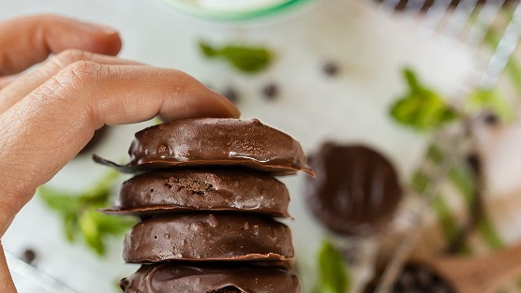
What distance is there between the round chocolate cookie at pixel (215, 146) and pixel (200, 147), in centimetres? Estimated: 0.4 centimetres.
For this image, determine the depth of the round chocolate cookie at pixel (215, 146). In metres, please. Looks like 0.284 metres.
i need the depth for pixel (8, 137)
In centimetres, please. That's 29.1 centimetres.
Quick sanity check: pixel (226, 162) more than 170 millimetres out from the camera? yes
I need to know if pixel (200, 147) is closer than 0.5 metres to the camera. yes
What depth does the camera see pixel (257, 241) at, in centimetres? It's about 28.4 centimetres away.
